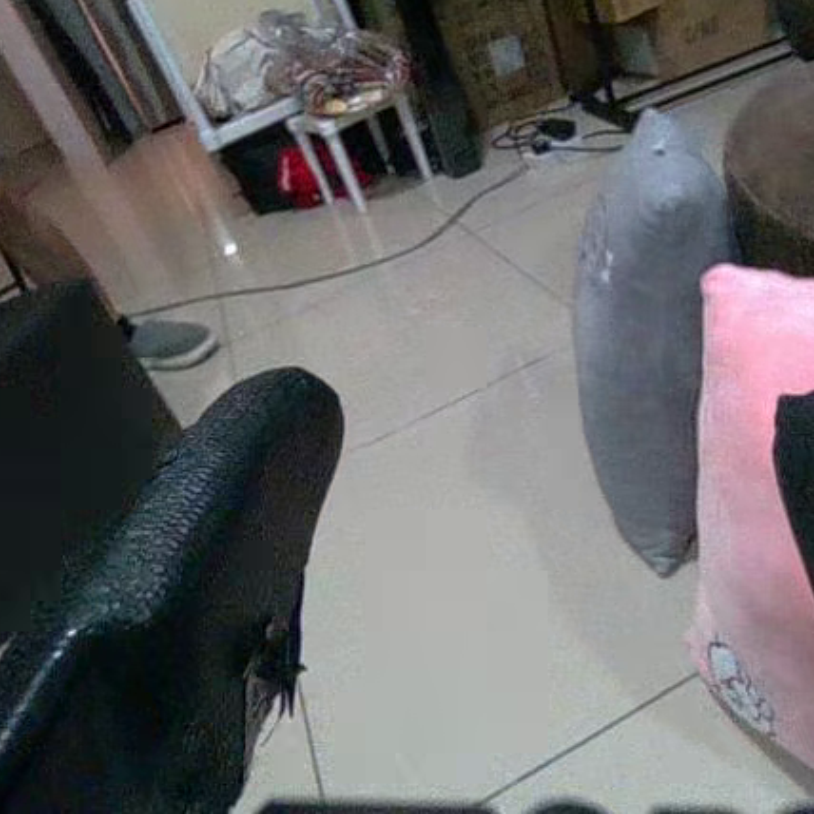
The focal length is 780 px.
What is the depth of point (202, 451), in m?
0.075
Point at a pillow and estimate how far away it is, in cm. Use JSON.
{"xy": [658, 229], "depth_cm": 61.4}
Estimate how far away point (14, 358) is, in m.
1.036
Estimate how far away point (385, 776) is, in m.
0.714
